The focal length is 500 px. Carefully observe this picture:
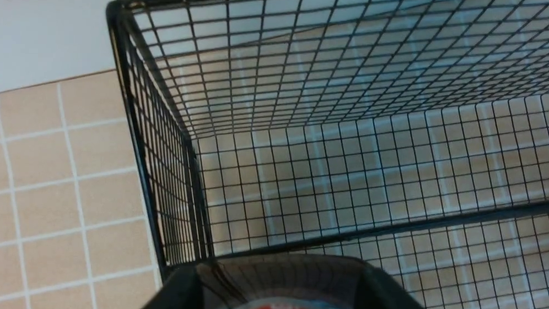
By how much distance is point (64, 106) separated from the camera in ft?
1.33

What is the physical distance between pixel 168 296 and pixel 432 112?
0.37 meters

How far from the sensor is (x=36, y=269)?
38.3cm

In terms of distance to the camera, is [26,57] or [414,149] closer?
[26,57]

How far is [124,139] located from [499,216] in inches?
12.26

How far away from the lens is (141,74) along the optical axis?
0.21 m

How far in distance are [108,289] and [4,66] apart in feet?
0.60

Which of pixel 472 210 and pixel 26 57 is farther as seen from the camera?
pixel 472 210

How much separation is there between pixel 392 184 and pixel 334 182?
0.157 ft

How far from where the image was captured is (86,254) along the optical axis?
387mm

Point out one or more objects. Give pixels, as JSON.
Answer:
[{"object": "black wire rack", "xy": [355, 84]}]

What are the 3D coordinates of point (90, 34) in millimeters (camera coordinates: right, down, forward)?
(-127, -83, 348)

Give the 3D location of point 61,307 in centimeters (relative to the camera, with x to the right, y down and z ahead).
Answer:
(-16.4, 11.8, 37.9)

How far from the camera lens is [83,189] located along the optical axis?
396 mm

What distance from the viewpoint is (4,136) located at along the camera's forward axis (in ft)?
1.31

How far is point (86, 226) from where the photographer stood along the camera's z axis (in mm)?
391

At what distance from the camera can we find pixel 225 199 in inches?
15.66
